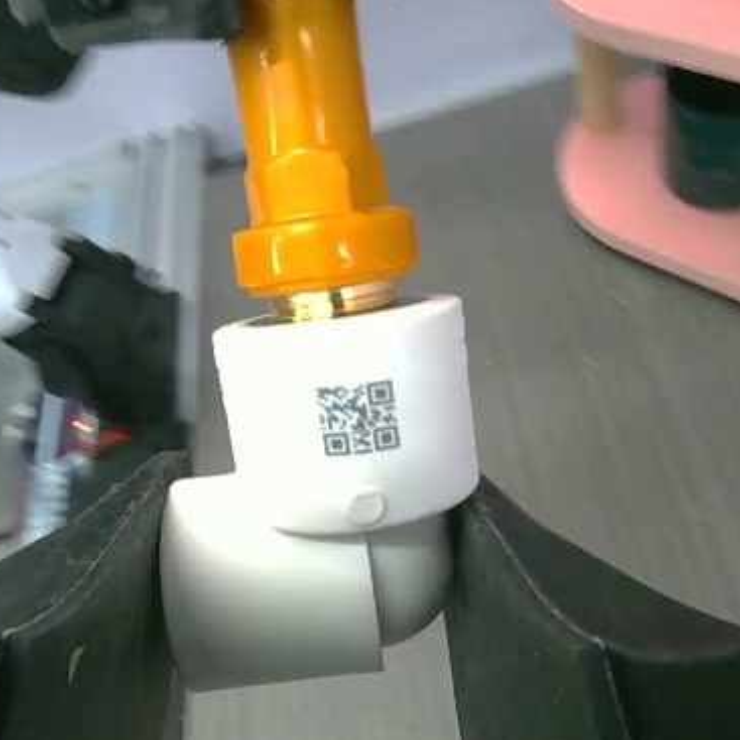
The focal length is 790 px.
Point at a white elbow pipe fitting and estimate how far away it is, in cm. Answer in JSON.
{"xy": [305, 561], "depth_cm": 11.4}
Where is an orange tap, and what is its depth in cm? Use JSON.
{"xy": [327, 230], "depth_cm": 10.9}
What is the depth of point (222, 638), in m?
0.12
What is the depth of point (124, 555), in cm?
9.6
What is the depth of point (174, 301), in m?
0.61
